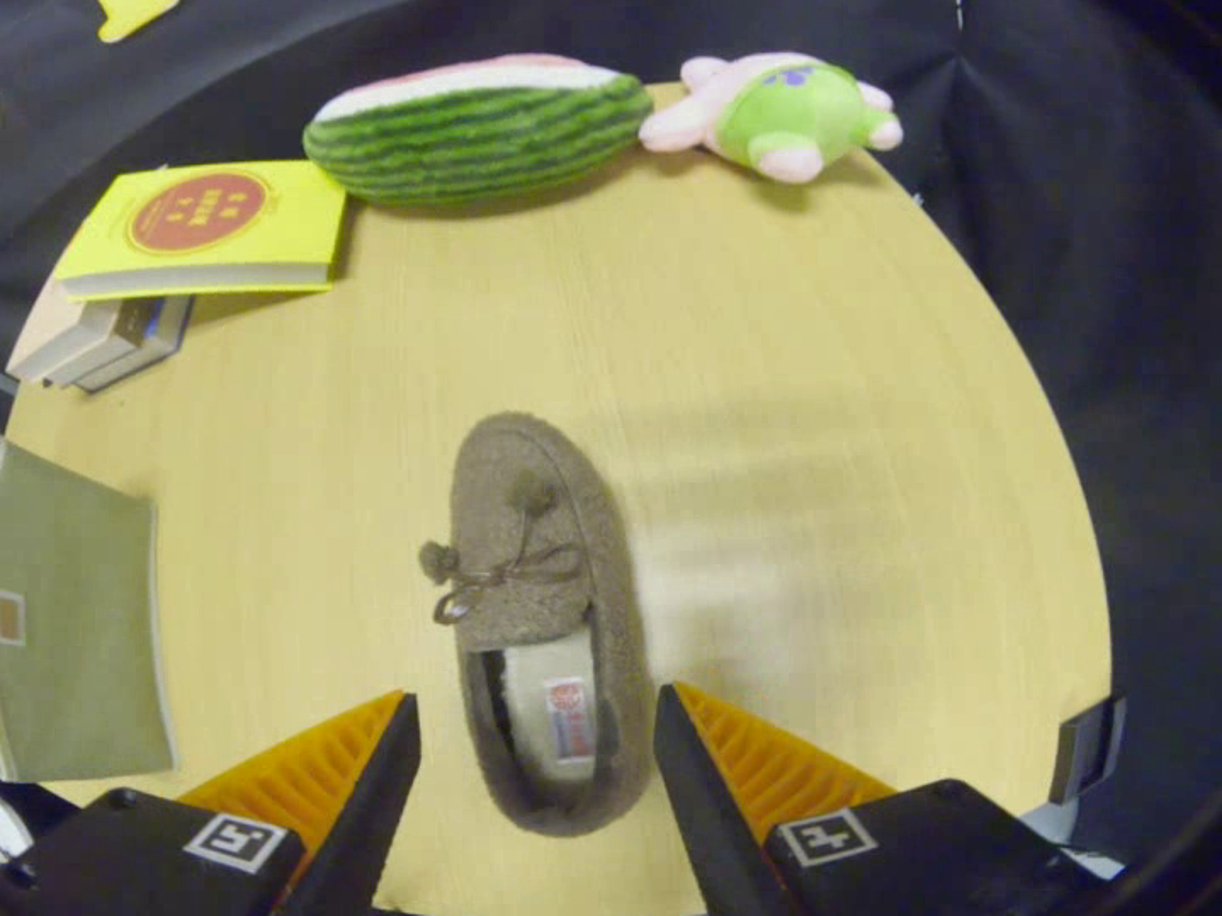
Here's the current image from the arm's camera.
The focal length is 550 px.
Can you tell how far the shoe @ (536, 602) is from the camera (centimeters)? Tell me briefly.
Looking through the camera, the shoe @ (536, 602) is about 22.4 cm away.
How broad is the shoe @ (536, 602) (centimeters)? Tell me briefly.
Measured across, the shoe @ (536, 602) comes to 8.0 cm.
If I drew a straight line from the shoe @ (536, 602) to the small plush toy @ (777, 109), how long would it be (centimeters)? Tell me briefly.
Taking depth into account, the shoe @ (536, 602) and the small plush toy @ (777, 109) are 39.7 cm apart.
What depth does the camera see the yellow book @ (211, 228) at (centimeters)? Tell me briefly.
The camera sees the yellow book @ (211, 228) at a depth of 38.5 cm.
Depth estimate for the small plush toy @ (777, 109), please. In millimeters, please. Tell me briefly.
The depth of the small plush toy @ (777, 109) is 267 mm.
